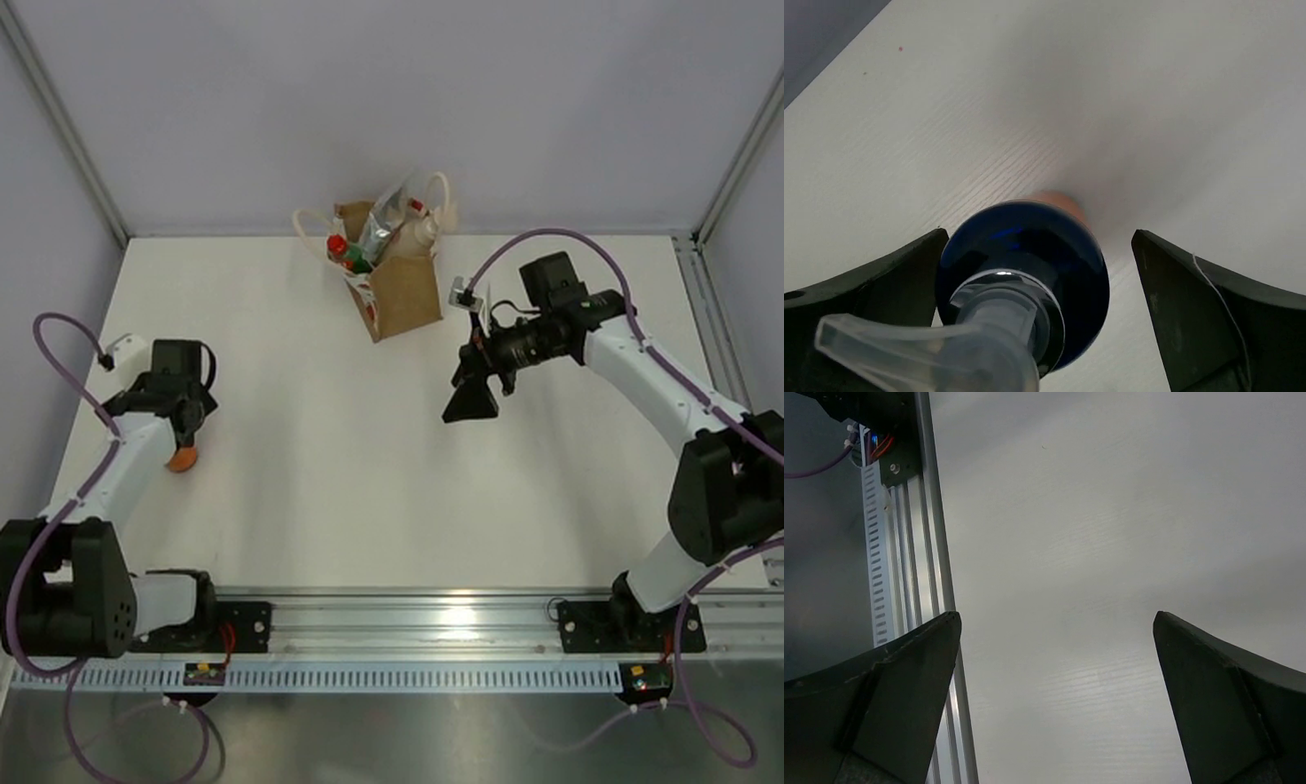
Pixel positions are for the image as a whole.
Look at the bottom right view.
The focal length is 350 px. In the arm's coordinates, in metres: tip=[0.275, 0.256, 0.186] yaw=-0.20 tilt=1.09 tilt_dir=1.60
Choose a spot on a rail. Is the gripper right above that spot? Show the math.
Rail: at (919, 580)
Where the gripper would land: (1140, 627)
Offset right in the picture ≈ -0.274 m
Offset up in the picture ≈ 0.063 m
Picture right, in the arm's axes = (cos(yaw), sin(yaw)) = (cos(-0.20), sin(-0.20)) = (0.980, -0.199)
Picture up, in the arm's axes = (-sin(yaw), cos(yaw)) = (0.199, 0.980)
Move = offset right × picture right + offset up × picture up = -0.274 × (0.980, -0.199) + 0.063 × (0.199, 0.980) = (-0.256, 0.116) m
Target = tip + move = (0.275, 0.256) + (-0.256, 0.116) = (0.019, 0.372) m
Distance to move = √((-0.256)² + 0.116²) = 0.281 m
Lined up (within 0.02 m)? 0.281 ≥ 0.02, so no
